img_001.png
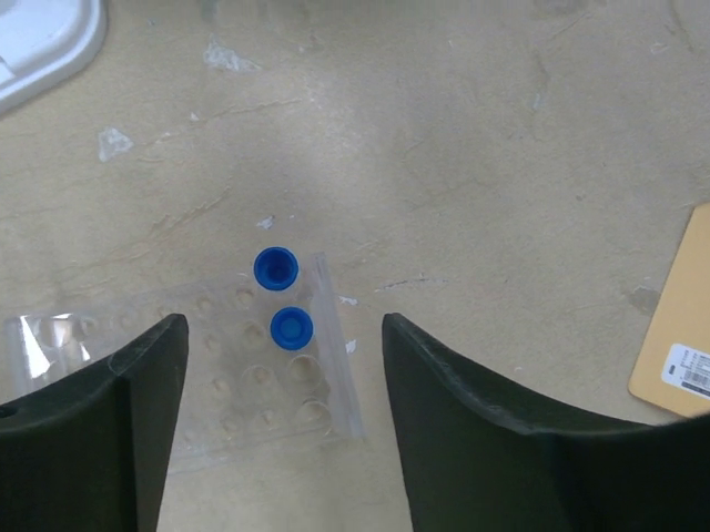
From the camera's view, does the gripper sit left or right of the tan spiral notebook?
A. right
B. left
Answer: B.
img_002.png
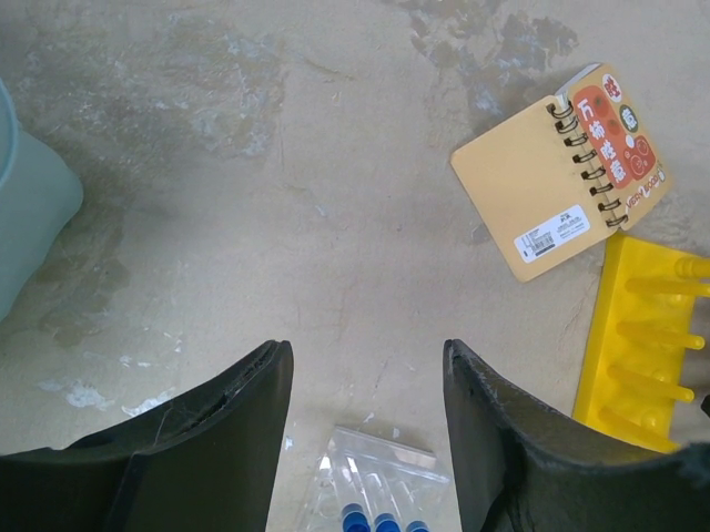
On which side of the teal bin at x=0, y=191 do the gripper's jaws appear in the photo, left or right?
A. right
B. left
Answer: A.
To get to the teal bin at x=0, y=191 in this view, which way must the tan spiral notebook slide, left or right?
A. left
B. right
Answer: A.
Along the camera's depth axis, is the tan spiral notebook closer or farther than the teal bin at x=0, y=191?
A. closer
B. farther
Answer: B.
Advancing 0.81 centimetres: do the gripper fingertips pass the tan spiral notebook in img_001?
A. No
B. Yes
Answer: A.
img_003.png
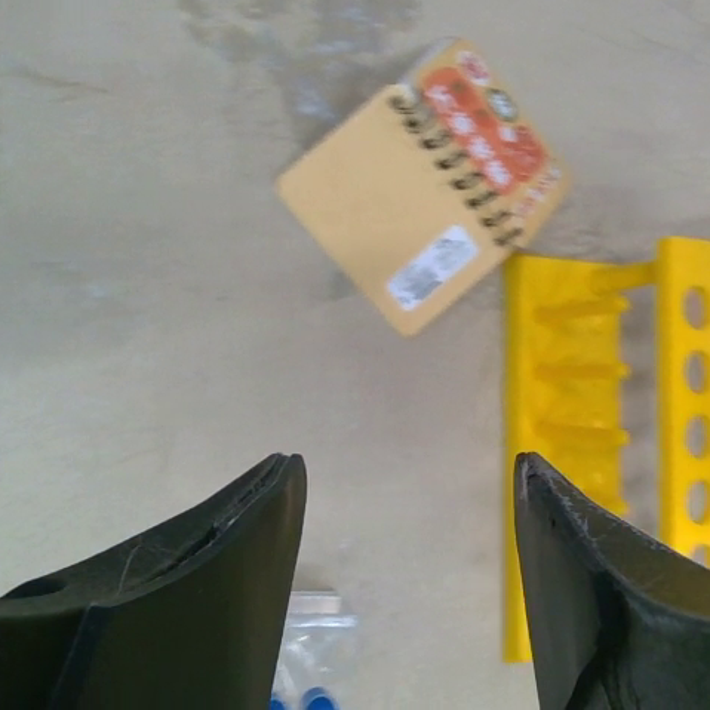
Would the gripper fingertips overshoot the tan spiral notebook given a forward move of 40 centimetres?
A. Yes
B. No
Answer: A.
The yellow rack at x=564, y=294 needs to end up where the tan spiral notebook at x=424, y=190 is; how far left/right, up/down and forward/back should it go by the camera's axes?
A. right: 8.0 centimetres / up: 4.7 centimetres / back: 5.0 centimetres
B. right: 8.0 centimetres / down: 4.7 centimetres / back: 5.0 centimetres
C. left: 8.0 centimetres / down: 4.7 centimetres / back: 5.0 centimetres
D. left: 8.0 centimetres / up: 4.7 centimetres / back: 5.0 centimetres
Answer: D.
